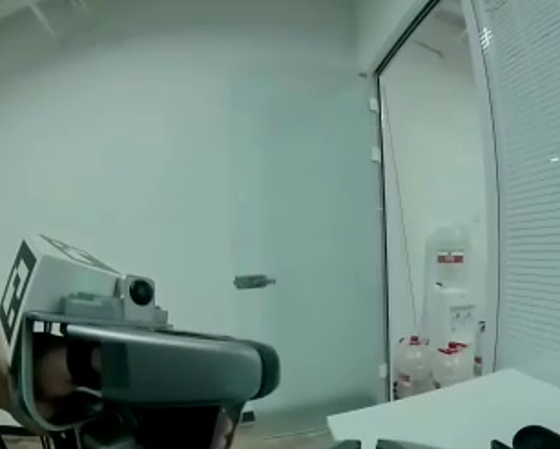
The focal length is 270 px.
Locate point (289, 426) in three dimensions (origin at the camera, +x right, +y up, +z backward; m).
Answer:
(-0.012, -1.047, -1.221)

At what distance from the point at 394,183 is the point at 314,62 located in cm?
84.6

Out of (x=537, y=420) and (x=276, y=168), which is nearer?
(x=537, y=420)

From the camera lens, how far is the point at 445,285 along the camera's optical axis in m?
1.519

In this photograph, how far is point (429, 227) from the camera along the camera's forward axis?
1.644m

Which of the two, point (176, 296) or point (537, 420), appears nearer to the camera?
point (537, 420)

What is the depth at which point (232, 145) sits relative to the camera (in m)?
1.476

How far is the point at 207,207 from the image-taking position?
1424 mm

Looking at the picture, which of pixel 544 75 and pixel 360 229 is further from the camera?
pixel 360 229

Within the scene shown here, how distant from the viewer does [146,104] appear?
1.520m

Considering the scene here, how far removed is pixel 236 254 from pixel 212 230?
163 millimetres

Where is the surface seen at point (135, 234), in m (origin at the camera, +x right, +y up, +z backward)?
(-0.718, -0.022, -1.407)

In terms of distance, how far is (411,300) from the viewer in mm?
1569

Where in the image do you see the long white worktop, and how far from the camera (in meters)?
(477,409), 0.347 meters

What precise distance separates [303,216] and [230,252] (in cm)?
39.8

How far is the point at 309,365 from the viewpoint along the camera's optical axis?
1287mm

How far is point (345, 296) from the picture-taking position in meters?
1.354

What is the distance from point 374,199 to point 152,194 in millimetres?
1128
